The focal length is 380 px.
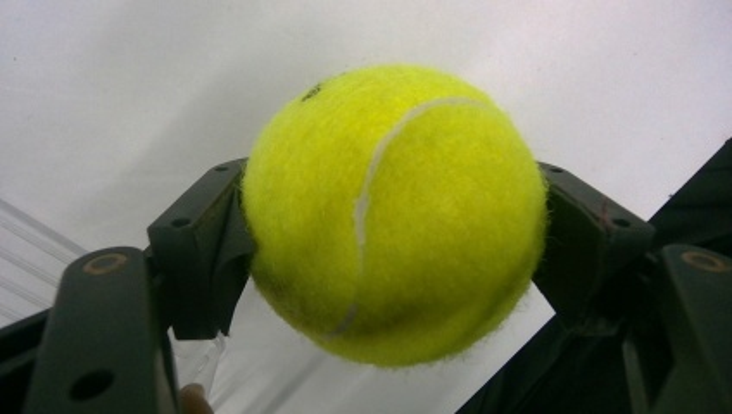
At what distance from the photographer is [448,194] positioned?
71 millimetres

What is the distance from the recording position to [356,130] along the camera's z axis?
0.234 ft

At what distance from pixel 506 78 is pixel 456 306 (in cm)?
11.8

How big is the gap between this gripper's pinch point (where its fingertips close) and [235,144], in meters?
0.068

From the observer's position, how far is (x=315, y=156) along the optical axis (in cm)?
7.3

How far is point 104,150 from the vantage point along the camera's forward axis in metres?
0.135

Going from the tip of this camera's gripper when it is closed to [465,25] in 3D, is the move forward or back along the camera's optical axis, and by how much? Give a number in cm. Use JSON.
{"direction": "forward", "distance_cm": 4.0}

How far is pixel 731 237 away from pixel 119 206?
35.3 cm

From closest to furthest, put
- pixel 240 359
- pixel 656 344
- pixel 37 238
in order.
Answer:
pixel 656 344 < pixel 37 238 < pixel 240 359

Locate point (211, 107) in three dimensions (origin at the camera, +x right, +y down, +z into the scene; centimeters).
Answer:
(-5.7, -3.7, 13.9)

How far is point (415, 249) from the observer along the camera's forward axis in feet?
0.231

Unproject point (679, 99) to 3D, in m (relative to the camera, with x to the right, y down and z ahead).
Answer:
(0.147, -0.051, 0.175)

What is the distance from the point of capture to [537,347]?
0.248 m

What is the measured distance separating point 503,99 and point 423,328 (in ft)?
0.389

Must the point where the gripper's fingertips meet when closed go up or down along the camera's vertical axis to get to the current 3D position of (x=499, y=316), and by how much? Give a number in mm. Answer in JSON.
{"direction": "down", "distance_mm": 28}

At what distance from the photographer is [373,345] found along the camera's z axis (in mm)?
79

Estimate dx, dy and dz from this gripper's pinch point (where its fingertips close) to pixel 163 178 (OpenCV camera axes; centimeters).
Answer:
(-8.2, -0.6, 3.4)

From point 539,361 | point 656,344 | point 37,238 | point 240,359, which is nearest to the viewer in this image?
point 656,344

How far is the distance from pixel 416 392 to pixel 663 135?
0.572ft

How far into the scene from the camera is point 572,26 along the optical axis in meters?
0.157

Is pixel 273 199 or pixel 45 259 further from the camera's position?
pixel 45 259

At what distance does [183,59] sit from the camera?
0.133m

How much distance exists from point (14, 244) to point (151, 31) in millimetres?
93

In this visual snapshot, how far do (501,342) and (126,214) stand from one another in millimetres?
181

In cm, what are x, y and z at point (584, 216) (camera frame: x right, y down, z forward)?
(4.7, 0.2, 8.0)

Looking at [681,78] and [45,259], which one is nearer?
[45,259]

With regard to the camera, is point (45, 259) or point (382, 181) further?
point (45, 259)
